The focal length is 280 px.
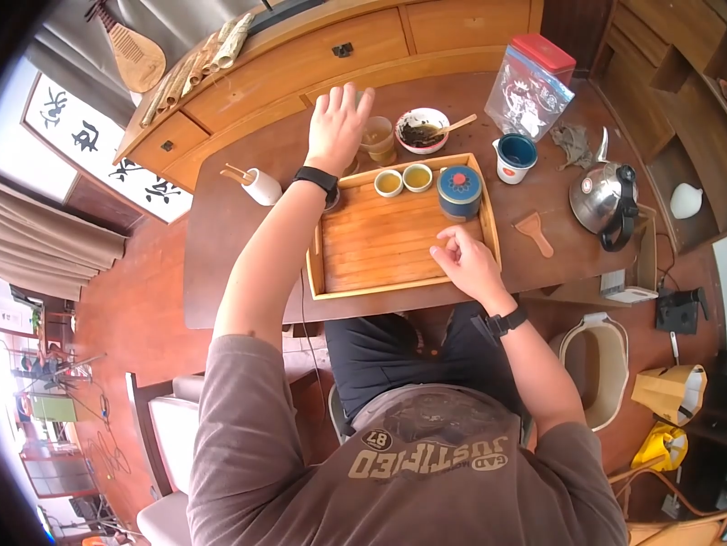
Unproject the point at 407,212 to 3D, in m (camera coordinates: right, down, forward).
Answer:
(0.087, -0.120, 0.543)

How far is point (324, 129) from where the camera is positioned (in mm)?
373

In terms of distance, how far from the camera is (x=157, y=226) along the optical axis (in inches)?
79.62

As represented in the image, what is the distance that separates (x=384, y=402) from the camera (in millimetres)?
510

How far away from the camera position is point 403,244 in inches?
21.02

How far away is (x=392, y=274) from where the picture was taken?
1.732 feet

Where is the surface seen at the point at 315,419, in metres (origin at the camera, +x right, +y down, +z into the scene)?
(-0.236, 0.671, 1.156)

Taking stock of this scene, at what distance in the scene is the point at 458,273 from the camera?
0.414 meters

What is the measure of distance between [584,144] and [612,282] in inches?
20.76

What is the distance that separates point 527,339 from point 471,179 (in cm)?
26.7

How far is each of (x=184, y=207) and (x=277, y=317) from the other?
6.727ft

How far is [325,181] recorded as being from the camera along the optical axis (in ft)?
1.196

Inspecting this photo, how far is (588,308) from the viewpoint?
0.761 m

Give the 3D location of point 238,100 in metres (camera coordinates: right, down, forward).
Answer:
(-0.411, -0.538, 0.700)

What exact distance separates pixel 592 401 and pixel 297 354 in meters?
1.356

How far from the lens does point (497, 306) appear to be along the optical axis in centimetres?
38.3

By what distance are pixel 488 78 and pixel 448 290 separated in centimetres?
57.8

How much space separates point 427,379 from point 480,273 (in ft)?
0.856
